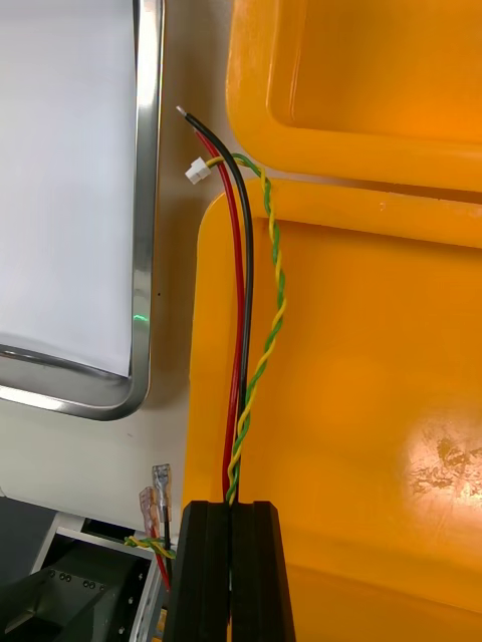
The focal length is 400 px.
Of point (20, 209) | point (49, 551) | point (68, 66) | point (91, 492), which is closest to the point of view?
point (68, 66)

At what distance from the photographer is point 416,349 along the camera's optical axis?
0.229m

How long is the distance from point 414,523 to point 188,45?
1.065ft

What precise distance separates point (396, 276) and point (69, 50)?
209 mm

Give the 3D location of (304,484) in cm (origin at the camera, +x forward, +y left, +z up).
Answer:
(27.8, -5.1, -11.5)

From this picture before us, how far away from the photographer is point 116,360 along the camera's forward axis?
26.7cm

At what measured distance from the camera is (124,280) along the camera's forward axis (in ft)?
0.804

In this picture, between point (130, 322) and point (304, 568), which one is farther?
point (304, 568)

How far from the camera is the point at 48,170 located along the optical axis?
228 millimetres

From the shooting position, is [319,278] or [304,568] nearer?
[319,278]

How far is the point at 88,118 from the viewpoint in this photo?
213 millimetres

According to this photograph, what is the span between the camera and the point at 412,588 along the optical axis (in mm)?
293

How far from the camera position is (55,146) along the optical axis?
0.222 meters

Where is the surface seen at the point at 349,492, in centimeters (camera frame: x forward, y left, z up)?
(27.3, -8.1, -11.9)

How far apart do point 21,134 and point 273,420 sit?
0.231m

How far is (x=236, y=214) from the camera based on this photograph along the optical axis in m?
0.148

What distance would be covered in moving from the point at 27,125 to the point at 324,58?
0.164 meters

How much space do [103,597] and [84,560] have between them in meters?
0.088

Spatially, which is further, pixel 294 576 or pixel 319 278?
pixel 294 576

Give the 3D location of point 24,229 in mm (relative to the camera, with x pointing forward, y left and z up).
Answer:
(245, 129, 57)

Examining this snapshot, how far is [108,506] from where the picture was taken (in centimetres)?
33.1

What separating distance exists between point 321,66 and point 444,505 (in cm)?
27.5

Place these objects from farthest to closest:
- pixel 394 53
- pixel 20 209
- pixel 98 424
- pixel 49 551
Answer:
pixel 49 551
pixel 98 424
pixel 20 209
pixel 394 53
